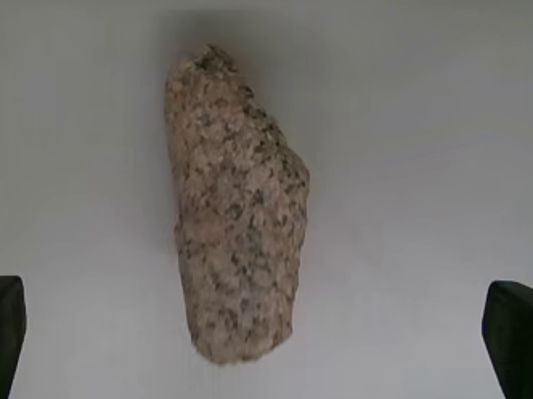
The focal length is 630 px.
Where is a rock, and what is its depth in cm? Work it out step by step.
Position in the image: (243, 181)
Edges: (230, 56), (255, 360)
Apparent size = sqrt((255 - 230)^2 + (360 - 56)^2) = 305 px
Actual size: about 6.8 cm
Depth = focal length * actual size / apparent size = 630 * 6.8 / 305 = 14.0 cm
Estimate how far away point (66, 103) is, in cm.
16.1
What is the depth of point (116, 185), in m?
0.167
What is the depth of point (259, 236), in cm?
13.1
